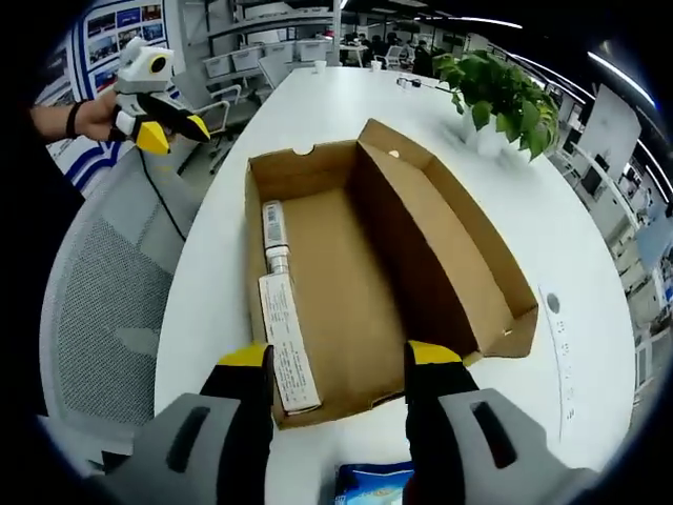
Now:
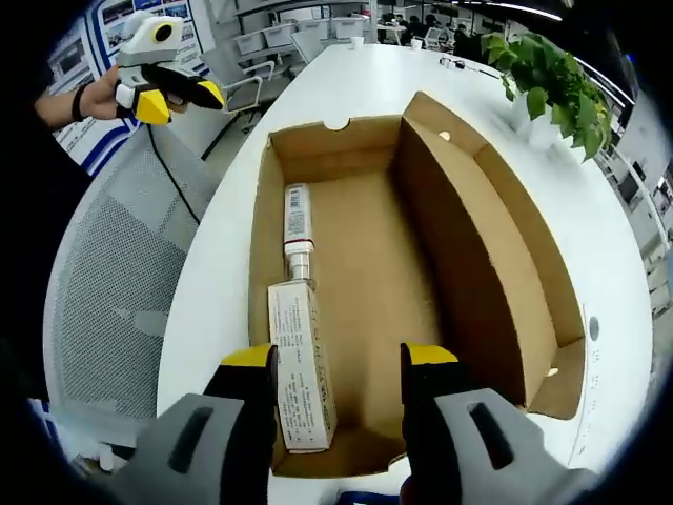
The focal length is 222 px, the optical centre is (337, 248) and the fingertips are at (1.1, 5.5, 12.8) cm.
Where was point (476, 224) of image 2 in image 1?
[422, 228]
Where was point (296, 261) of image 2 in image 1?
[276, 262]
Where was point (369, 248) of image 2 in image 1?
[334, 251]
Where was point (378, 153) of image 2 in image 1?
[338, 172]
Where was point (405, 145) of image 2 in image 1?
[360, 165]
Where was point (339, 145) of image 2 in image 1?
[305, 168]
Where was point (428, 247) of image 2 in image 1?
[384, 249]
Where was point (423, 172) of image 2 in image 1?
[375, 187]
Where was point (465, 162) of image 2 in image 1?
[413, 175]
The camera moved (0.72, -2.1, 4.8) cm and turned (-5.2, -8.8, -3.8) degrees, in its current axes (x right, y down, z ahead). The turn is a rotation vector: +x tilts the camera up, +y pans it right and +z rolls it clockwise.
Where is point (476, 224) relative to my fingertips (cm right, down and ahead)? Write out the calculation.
Same point in image 1: (422, 228)
Lens distortion: too large to triangulate
Depth by eye: about 13.3 cm
Right of the camera: about 9.7 cm
Down from the camera: about -1.7 cm
From the fingertips = (right, down, depth) - fingertips = (9.7, -1.7, 13.3) - (1.1, 5.5, 12.8) = (8.6, -7.2, 0.5) cm
Between the fingers? no
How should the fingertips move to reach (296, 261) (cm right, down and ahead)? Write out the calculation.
Same point in image 1: (276, 262)
Lens distortion: small
With the camera's turn undone = (276, 262) rotated by (5.2, 8.8, 3.8) degrees = (311, 239)
Shift in y = 239 - 261 = -22 px
Pixels from centre = 239 - 248 = -9 px
Depth = (focal length * move down - pixels from centre * move ahead) / shift = (222 * (-2.1) - (-9) * 4.8) / (-22) = (-466.2 - (-43.2)) / (-22) = -423 / (-22) = 19.2 cm
Right of the camera = (x - centre x) * depth / focal length = (296 - 337) * 19.2 / 222 = -3.5 cm
Down from the camera = (y - centre y) * depth / focal length = (261 - 248) * 19.2 / 222 = 1.1 cm
From the fingertips = (right, down, depth) - fingertips = (-3.5, 1.1, 19.2) - (1.1, 5.5, 12.8) = (-4.6, -4.4, 6.4) cm
Between the fingers? no
